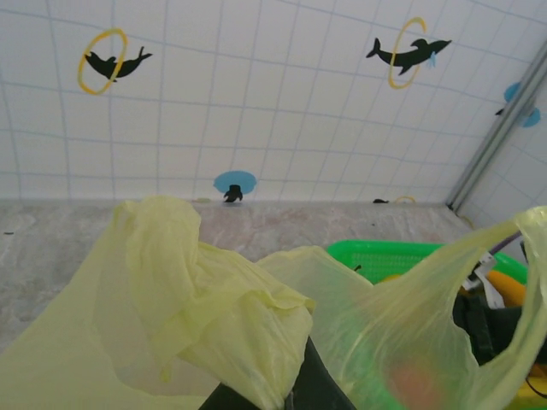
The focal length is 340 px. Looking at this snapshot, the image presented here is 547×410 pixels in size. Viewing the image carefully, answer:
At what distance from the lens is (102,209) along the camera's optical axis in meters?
0.58

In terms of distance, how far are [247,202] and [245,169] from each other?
7.7 centimetres

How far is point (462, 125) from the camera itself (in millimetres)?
792

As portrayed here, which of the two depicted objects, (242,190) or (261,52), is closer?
(261,52)

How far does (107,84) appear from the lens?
51.8 centimetres

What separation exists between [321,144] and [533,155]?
0.50 m

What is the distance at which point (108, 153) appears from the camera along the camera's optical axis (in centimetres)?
58.3

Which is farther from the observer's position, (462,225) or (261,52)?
(462,225)

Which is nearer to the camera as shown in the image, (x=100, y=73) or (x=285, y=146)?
(x=100, y=73)

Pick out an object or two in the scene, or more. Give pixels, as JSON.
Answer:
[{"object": "bunched film", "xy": [214, 300]}]

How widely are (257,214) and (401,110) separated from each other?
0.38 meters

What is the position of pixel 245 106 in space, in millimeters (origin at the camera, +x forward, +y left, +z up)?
(607, 49, 182)

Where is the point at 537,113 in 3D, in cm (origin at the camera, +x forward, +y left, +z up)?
(75.5, -60.3, 21.3)

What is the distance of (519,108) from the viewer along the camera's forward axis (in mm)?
770

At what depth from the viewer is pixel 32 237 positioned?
1.646 feet

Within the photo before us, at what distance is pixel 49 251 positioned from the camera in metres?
0.49

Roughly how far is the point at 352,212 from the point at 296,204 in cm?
13.0

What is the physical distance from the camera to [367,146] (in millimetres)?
747
